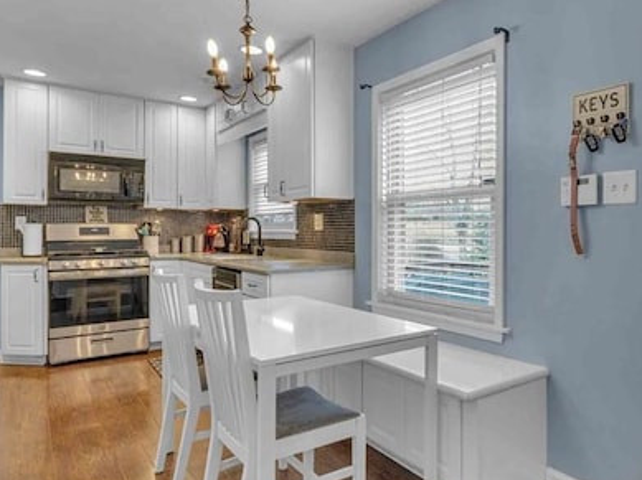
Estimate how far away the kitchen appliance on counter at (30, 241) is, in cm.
447.3
